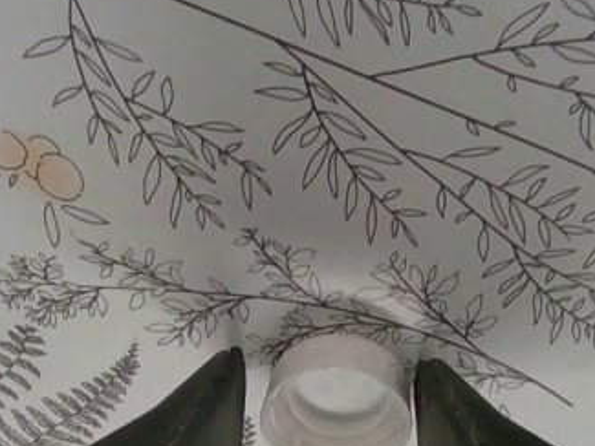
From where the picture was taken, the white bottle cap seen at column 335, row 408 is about 15.2 cm away.
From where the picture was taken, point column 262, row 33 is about 11.8 cm away.
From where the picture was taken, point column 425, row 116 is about 12.1 cm away.
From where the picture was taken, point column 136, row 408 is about 16.3 cm away.
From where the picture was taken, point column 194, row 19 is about 11.8 cm away.
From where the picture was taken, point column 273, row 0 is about 11.5 cm away.
